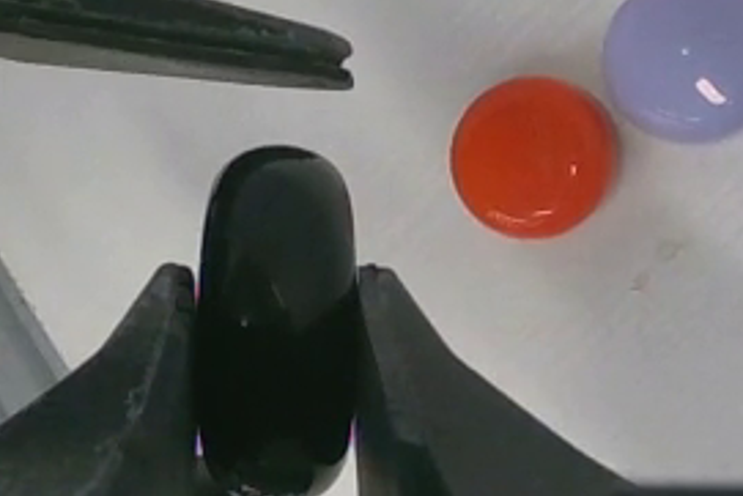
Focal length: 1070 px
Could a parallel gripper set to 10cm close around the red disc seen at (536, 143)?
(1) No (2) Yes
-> (2) Yes
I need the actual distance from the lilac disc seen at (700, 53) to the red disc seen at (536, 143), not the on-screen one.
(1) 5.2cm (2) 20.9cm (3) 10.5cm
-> (1) 5.2cm
